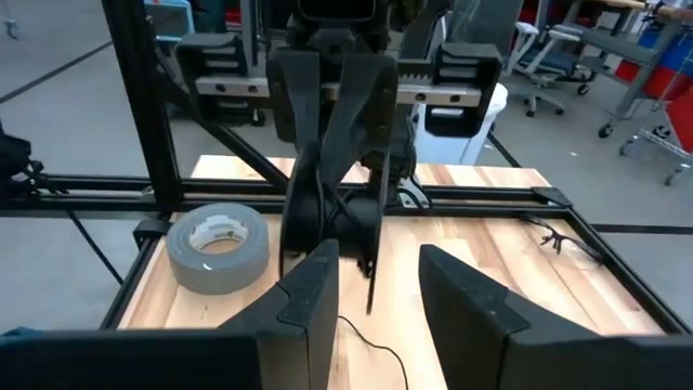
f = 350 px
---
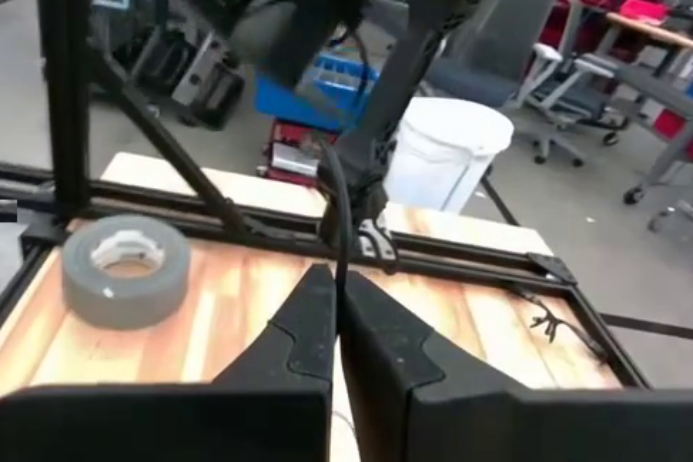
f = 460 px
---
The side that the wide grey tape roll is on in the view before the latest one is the left.
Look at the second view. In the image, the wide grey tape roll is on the left.
